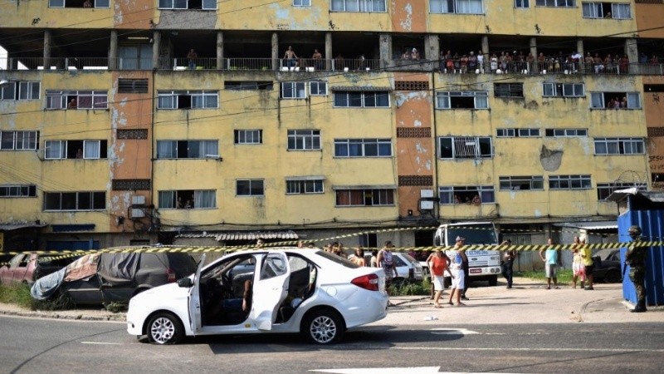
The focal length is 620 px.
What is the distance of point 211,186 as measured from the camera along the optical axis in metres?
38.4

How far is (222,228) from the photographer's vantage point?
38.1 meters

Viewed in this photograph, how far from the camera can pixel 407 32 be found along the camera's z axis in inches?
1631

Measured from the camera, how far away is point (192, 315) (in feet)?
31.2

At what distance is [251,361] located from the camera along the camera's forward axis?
873cm

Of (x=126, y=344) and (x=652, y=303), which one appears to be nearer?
(x=126, y=344)

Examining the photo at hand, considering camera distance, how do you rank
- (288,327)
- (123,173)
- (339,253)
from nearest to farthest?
(288,327)
(339,253)
(123,173)

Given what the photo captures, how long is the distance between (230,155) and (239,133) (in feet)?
5.05

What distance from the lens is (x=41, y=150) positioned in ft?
125

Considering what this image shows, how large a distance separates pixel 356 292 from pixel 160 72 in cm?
3243

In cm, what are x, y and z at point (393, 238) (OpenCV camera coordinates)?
(385, 323, 3891)

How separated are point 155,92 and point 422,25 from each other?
17.9 m

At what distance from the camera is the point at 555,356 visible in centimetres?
857

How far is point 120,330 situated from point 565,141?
35.4m

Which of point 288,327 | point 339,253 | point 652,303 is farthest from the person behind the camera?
point 339,253

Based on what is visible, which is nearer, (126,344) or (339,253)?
(126,344)

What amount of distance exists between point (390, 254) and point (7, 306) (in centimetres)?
1085

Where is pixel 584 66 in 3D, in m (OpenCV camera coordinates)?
(17.47, -8.35, 43.19)

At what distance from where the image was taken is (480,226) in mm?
25391

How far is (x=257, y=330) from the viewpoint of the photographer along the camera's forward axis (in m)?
9.73

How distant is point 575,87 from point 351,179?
55.1 feet

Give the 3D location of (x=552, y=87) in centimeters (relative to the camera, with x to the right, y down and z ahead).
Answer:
(1484, -668, 4206)
